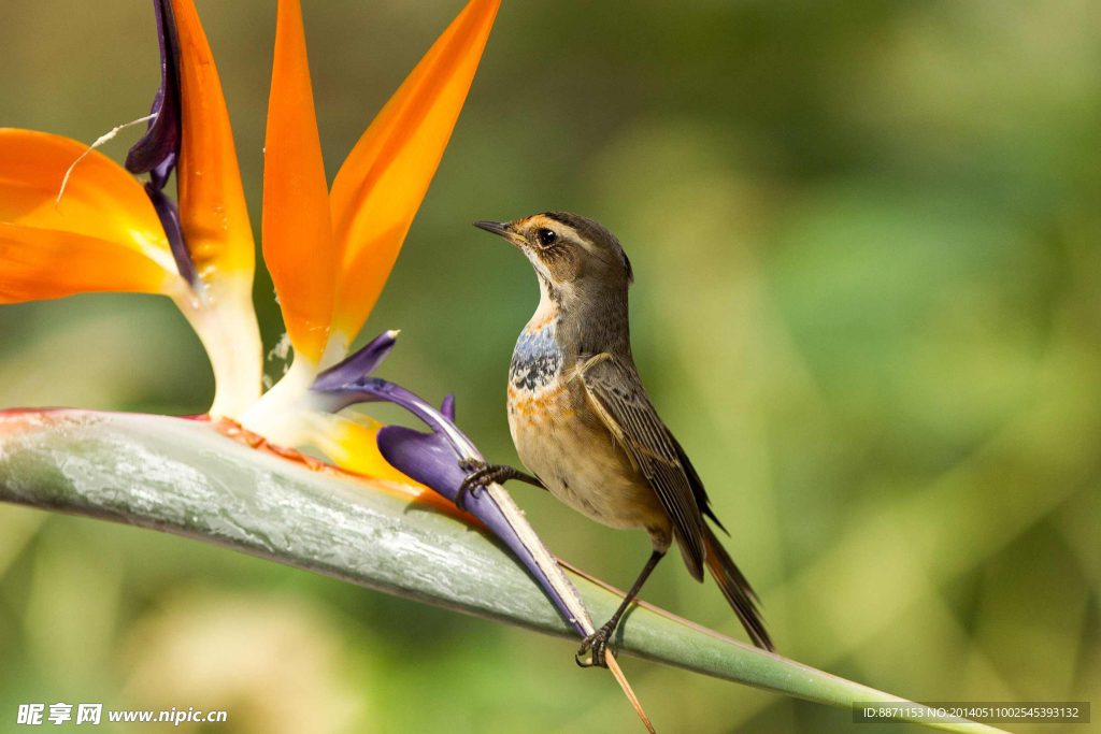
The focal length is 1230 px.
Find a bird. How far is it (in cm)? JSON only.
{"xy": [602, 416], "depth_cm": 31.9}
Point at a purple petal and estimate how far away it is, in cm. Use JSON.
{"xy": [427, 448], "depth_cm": 29.4}
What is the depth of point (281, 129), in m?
0.297
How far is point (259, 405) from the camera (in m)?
0.320
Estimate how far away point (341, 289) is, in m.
0.321
